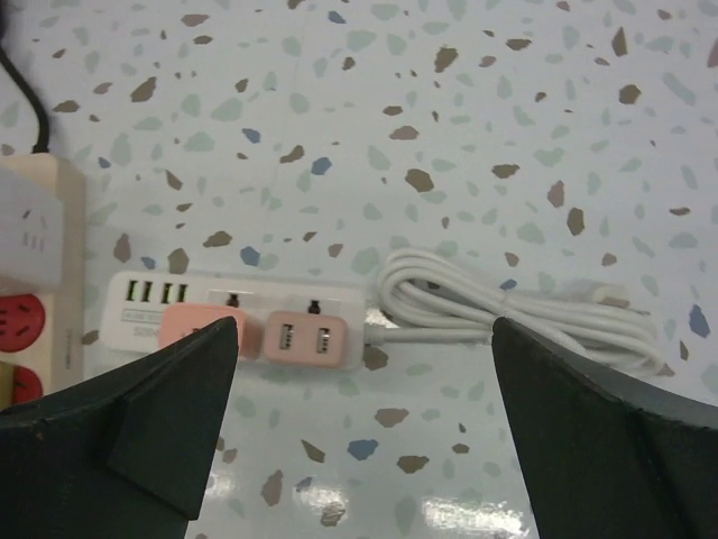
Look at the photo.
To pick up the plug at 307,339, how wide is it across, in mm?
around 26 mm
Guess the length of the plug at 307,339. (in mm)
around 41 mm
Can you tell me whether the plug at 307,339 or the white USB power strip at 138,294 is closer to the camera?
the plug
